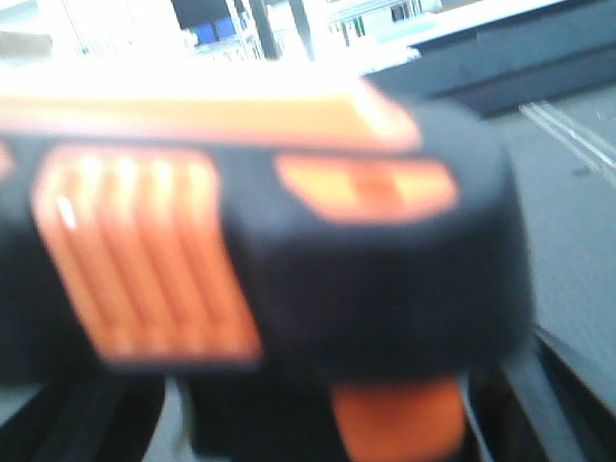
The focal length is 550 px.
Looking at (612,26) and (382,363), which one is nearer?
(382,363)

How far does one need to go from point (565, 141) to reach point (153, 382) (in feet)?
1.585

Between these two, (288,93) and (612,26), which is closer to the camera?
(288,93)

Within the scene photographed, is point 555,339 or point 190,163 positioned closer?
point 190,163

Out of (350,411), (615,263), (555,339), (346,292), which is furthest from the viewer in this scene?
(615,263)

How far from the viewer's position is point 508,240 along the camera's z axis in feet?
0.216

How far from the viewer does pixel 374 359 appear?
0.061 metres

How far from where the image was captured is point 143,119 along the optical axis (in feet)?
0.214

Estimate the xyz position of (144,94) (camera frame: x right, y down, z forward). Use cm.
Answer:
(-2.4, -2.0, 8.1)

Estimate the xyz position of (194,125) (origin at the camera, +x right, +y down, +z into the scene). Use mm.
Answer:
(-13, -12, 64)

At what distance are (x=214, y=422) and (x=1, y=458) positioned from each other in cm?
3.0

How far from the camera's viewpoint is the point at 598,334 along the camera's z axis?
0.266m

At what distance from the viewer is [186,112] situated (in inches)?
2.61

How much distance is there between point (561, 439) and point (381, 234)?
56 millimetres

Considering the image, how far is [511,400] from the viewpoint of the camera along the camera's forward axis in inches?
3.96

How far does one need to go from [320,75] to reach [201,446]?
0.170 feet

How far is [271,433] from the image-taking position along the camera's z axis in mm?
90

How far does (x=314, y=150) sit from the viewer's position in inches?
2.44

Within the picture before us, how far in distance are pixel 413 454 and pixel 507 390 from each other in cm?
2.9

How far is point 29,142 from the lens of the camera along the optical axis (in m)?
0.065

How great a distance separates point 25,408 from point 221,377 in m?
0.029

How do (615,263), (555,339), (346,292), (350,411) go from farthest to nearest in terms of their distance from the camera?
(615,263) → (555,339) → (350,411) → (346,292)

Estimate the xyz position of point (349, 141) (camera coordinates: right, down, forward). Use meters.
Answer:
(0.006, -0.013, 0.080)
